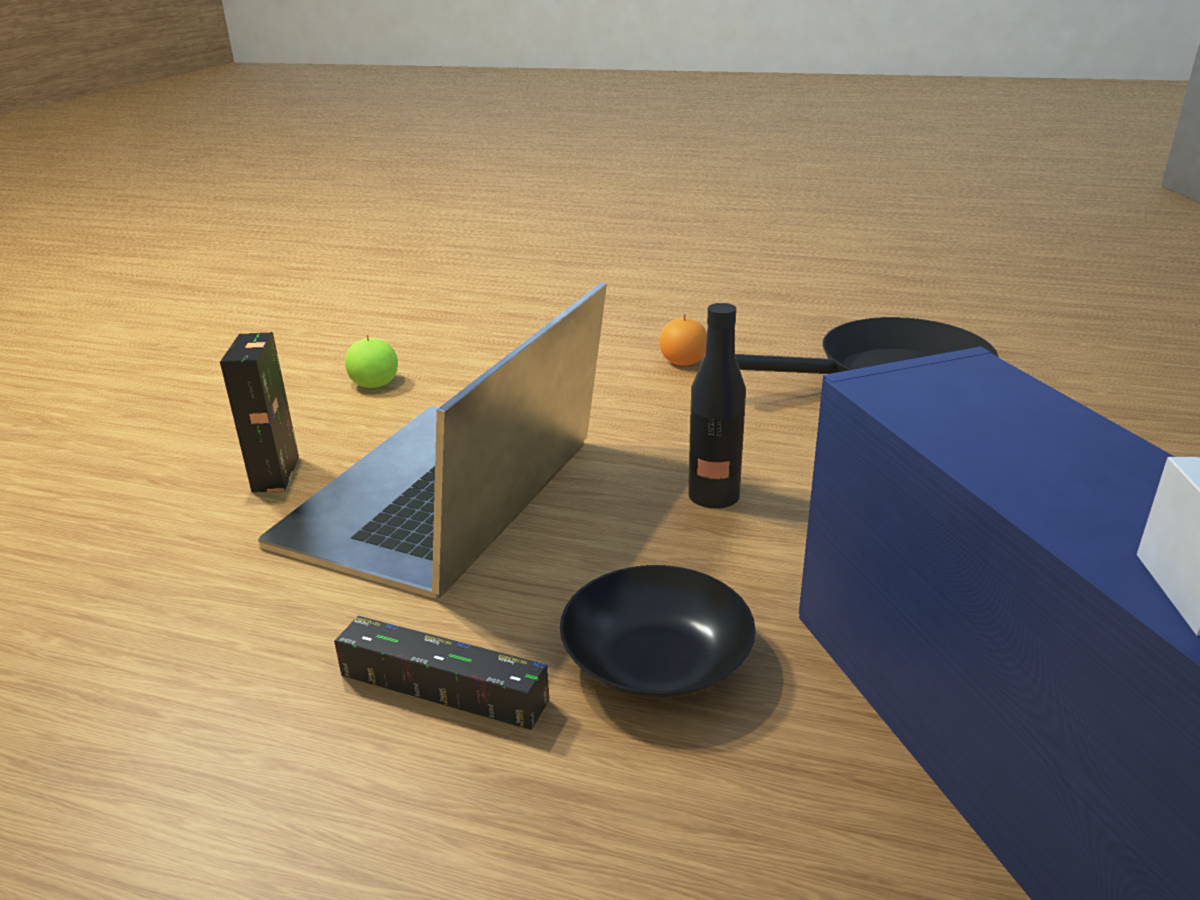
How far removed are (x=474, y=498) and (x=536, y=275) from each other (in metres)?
0.93

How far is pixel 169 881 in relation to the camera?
2.204 ft

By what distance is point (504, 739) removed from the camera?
0.78 metres

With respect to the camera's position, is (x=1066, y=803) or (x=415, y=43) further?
(x=415, y=43)

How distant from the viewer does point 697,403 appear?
102.1 centimetres

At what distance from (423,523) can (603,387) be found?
41.2cm

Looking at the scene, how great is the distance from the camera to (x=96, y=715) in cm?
81.5

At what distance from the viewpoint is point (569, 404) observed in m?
1.11

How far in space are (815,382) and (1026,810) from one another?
0.80 meters

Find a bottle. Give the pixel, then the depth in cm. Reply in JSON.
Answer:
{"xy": [717, 416], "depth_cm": 101.5}

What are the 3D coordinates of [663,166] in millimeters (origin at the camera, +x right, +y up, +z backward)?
(170, 759, -2523)

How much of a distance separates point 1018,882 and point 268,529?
788 millimetres

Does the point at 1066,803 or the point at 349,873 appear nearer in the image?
the point at 1066,803

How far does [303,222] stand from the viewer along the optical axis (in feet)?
7.01

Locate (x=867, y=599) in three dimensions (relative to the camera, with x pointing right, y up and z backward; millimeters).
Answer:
(221, -123, -777)

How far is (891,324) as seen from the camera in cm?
144.1

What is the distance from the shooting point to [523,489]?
3.471 feet
